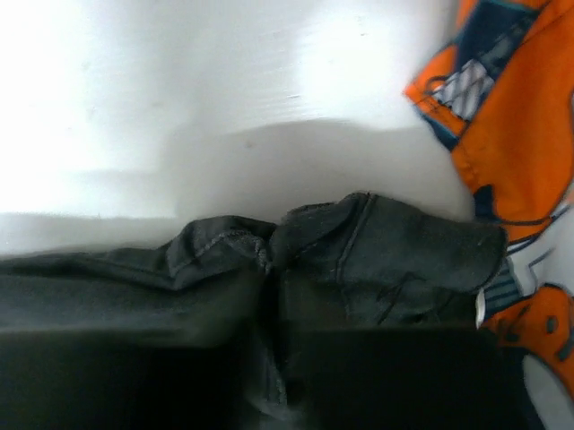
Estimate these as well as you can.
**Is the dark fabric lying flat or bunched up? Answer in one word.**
Bunched

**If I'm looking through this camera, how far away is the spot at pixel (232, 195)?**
Around 18.4 cm.

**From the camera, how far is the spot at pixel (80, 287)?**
Around 17.0 cm.

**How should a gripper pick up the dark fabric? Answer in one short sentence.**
Pinch a raised fold firmly and lift it slowly so that it doesn't slip or snag.

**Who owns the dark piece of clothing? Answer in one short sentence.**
I can't tell from the photo who owns it.

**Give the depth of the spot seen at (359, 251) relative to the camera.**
Around 16.2 cm.

